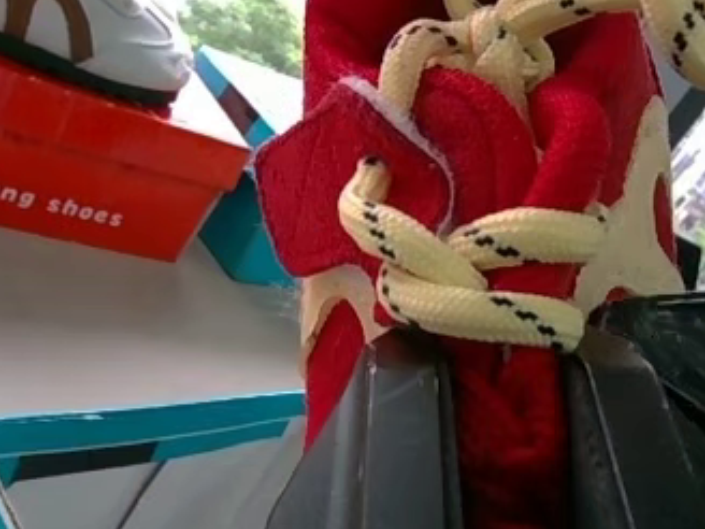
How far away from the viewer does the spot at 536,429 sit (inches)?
I'd estimate 2.9 inches.
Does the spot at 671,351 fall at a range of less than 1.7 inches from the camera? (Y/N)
N.
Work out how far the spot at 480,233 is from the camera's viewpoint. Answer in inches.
The spot at 480,233 sits about 3.3 inches away.
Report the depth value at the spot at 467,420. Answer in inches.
Estimated at 3.0 inches.
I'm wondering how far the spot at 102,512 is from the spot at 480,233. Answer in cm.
Around 23.1 centimeters, point to point.
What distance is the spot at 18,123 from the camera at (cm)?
That's 44.3 centimeters.
